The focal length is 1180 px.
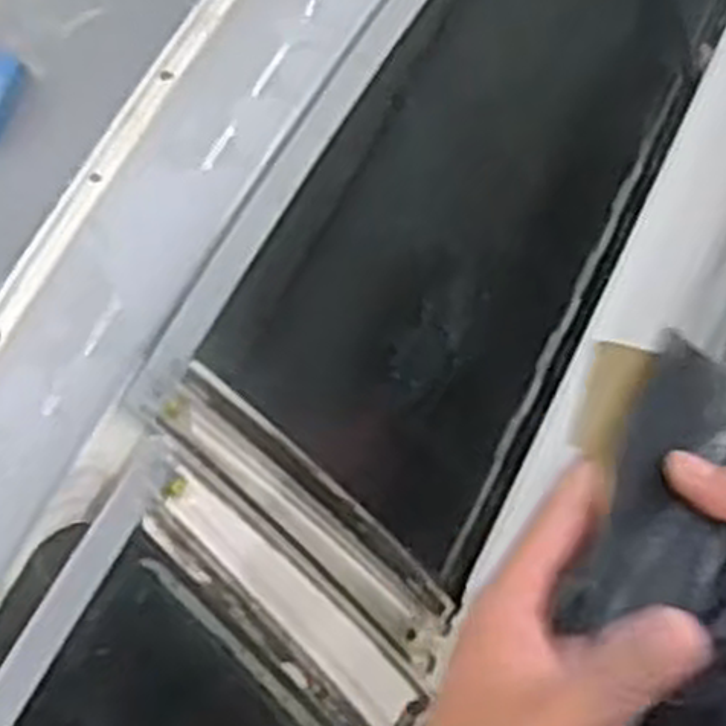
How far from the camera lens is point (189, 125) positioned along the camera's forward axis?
748 millimetres

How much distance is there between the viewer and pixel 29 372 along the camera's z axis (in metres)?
0.71

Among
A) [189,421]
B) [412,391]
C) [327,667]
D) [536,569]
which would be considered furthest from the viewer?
[412,391]

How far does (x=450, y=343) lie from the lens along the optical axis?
135.3 cm

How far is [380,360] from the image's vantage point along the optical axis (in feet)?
4.49

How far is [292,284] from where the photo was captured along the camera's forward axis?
4.633 ft

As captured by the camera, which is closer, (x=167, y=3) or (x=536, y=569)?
(x=536, y=569)

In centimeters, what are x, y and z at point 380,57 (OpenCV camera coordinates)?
(1.2, -21.1, 80.6)

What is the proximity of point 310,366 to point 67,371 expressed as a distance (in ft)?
2.22

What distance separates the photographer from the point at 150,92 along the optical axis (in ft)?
2.47

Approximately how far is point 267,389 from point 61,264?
0.66 metres

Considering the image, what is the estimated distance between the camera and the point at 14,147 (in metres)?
0.74

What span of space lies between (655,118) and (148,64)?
1.717 feet

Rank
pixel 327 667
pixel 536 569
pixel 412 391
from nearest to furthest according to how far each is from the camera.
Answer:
1. pixel 536 569
2. pixel 327 667
3. pixel 412 391

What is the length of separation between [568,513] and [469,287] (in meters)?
0.98

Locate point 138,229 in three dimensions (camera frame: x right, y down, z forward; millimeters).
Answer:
(-137, -82, 730)

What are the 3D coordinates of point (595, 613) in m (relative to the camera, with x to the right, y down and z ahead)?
(0.081, 0.087, 0.407)

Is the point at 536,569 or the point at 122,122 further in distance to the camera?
the point at 122,122

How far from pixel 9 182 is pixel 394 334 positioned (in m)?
0.69

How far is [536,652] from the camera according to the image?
1.280ft

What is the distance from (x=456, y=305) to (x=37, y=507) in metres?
0.75

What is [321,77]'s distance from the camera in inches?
30.69
